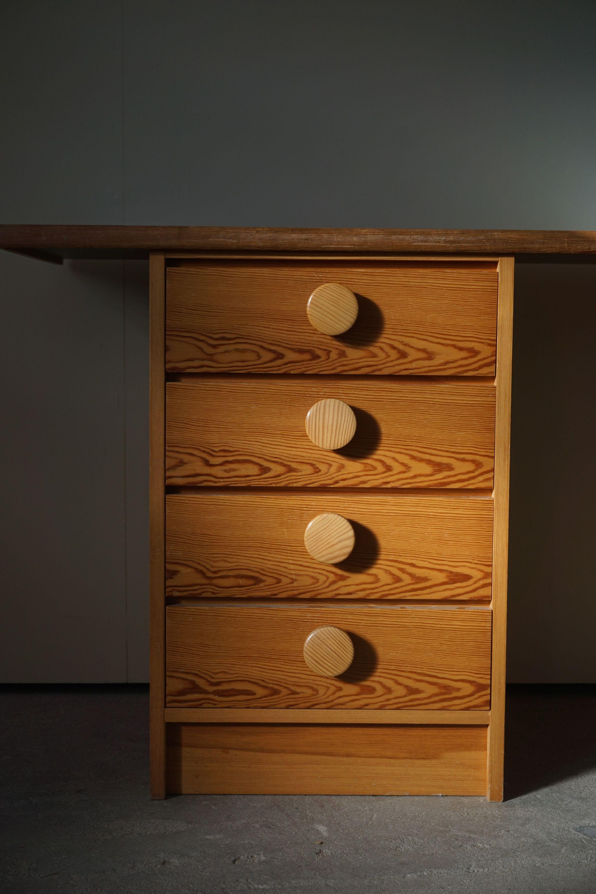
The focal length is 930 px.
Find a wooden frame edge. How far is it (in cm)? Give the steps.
Position in the image: (499, 529)
Opposite edges: (495, 797), (504, 261)
Span in pixels = sqrt((504 - 495)**2 + (797 - 261)**2) = 536 px
Actual span ~ 64.0 cm
Distance = focal length * actual span / span in pixels = 930 * 64.0 / 536 = 111.0 cm
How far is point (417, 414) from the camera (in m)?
1.10
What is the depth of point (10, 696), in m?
1.46
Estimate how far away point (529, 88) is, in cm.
142.5
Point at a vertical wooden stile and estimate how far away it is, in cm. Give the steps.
Position in the image: (158, 515)
Opposite edges: (154, 251), (158, 796)
Span in pixels = sqrt((158 - 154)**2 + (796 - 251)**2) = 545 px
Actual span ~ 64.9 cm
Distance = focal length * actual span / span in pixels = 930 * 64.9 / 545 = 110.7 cm
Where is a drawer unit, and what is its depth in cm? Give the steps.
Position in the image: (329, 523)
Opposite edges: (325, 791), (334, 255)
Span in pixels = sqrt((334 - 325)**2 + (791 - 255)**2) = 536 px
Actual span ~ 64.1 cm
Distance = focal length * actual span / span in pixels = 930 * 64.1 / 536 = 111.2 cm
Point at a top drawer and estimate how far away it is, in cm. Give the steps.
Position in the image: (292, 343)
Opposite edges: (166, 316), (496, 319)
Span in pixels = sqrt((496 - 166)**2 + (319 - 316)**2) = 330 px
Actual span ~ 39.0 cm
Distance = focal length * actual span / span in pixels = 930 * 39.0 / 330 = 109.9 cm
